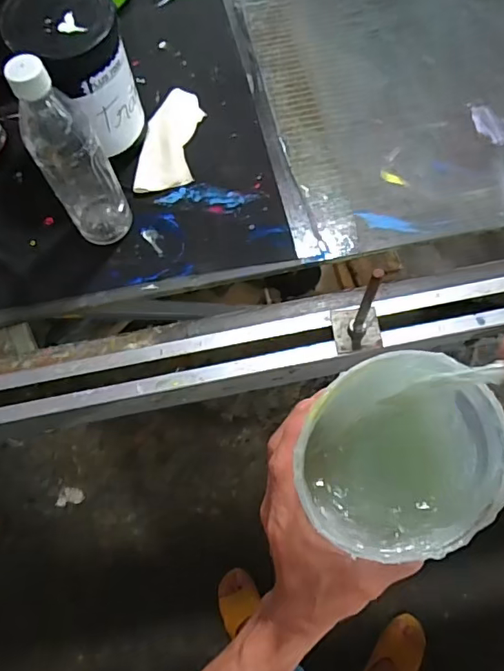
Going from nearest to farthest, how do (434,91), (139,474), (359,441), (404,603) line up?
(359,441) < (434,91) < (404,603) < (139,474)

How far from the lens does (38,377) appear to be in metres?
0.478

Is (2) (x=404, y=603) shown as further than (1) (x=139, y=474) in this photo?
No

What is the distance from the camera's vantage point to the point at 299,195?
0.574 metres

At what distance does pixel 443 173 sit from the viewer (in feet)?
1.890

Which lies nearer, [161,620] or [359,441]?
[359,441]

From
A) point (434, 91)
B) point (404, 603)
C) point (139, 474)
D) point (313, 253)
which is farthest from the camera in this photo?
point (139, 474)

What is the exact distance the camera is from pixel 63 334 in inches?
43.15

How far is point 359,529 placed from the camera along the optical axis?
0.950 feet

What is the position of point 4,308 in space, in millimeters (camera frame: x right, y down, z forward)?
(-257, -28, 523)

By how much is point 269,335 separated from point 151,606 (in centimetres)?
93.6

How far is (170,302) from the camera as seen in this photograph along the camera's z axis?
3.171 feet

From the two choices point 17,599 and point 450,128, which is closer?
point 450,128

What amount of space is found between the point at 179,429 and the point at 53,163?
870 millimetres

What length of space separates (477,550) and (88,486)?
903 millimetres

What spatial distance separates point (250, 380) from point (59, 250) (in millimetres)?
257

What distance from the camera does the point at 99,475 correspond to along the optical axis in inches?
47.57

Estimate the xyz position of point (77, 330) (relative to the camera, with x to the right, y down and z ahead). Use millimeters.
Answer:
(-385, -10, 1107)

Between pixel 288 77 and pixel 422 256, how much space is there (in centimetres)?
84.9

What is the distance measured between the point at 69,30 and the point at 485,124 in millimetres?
459

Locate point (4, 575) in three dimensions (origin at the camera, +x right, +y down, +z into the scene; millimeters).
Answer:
(-572, 555, 1151)

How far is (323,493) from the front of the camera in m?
0.304

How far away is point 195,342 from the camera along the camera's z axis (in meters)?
0.489
